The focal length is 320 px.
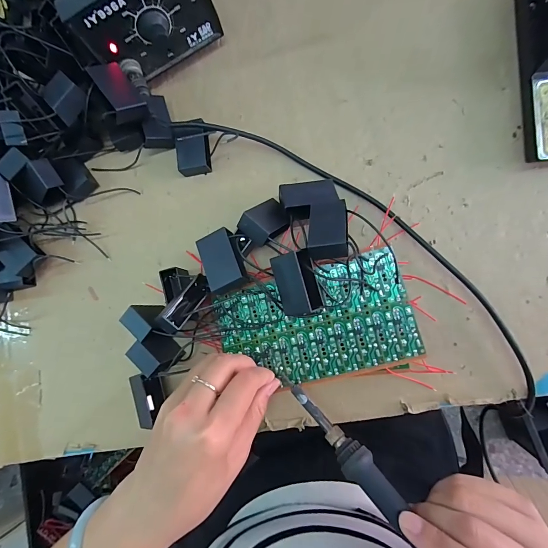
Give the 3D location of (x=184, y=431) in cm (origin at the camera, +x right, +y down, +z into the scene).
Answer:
(-5.5, 9.6, 19.3)

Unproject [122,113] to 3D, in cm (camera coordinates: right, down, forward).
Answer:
(-13.0, -13.8, 27.2)

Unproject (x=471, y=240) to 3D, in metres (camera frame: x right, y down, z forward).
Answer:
(0.170, -0.029, 0.273)

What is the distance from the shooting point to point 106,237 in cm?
32.5

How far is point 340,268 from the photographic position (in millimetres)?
265

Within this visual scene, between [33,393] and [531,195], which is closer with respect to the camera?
[531,195]

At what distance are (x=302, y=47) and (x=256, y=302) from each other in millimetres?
254

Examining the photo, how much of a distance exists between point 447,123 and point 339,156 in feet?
0.320

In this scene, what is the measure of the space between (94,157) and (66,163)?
2.8 centimetres

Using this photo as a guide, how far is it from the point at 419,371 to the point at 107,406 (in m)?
0.292

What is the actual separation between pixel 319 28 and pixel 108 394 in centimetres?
41.1

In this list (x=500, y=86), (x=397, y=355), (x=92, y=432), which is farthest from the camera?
(x=92, y=432)

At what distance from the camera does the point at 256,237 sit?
0.861 ft

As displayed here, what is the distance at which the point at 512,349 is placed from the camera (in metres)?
0.255

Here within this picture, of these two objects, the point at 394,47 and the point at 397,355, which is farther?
the point at 394,47

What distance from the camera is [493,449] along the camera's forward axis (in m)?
0.916

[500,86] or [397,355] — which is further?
[500,86]

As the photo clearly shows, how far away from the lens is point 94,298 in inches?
12.73

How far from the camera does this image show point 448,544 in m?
0.171

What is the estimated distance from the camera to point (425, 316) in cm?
27.1

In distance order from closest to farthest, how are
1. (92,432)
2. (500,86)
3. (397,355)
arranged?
(397,355) → (500,86) → (92,432)

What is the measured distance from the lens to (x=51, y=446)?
0.319 metres

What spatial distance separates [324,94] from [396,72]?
0.067 meters
